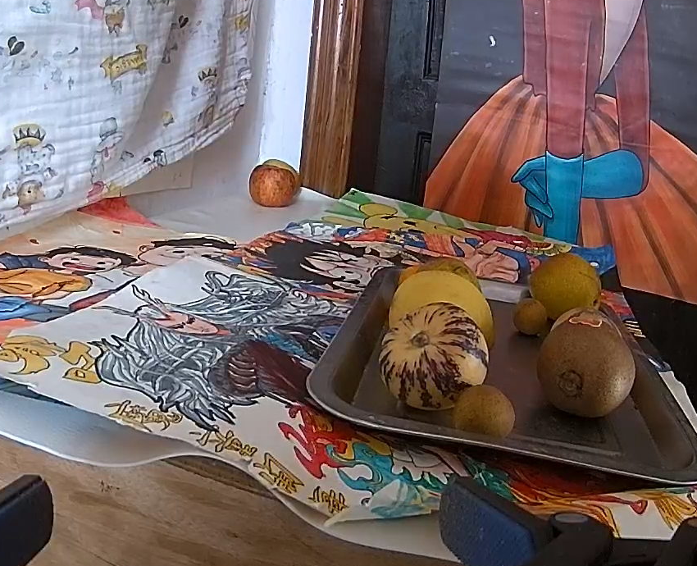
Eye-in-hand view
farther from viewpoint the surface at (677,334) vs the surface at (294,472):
The surface at (677,334).
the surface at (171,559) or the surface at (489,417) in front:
The surface at (489,417).
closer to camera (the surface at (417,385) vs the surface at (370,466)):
The surface at (370,466).
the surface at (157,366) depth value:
27 cm.
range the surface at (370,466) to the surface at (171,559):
22 cm.
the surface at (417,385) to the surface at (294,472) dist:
8 cm.
